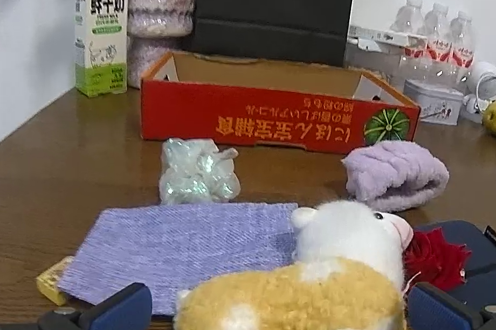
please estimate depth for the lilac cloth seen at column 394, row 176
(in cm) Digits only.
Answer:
32.7
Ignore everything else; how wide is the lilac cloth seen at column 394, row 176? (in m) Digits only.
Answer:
0.065
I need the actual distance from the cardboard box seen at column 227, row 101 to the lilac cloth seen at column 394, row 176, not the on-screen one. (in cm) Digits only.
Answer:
19.9
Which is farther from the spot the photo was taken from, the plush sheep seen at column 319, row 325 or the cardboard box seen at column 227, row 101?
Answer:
cardboard box
